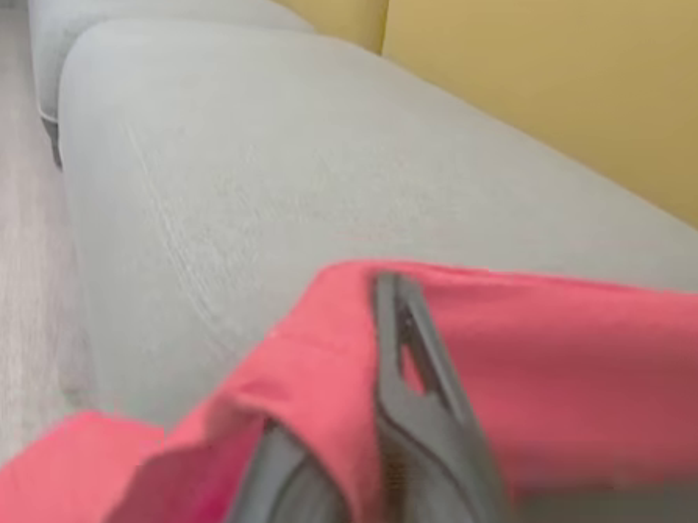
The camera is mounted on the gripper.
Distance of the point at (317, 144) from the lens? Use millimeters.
762 mm
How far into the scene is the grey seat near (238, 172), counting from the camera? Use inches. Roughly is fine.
27 in
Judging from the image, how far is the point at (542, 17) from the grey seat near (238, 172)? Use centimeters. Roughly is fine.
61 cm
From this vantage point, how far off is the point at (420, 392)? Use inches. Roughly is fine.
3 in
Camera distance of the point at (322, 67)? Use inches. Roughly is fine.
44 in
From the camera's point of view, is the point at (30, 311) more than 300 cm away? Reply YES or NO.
NO
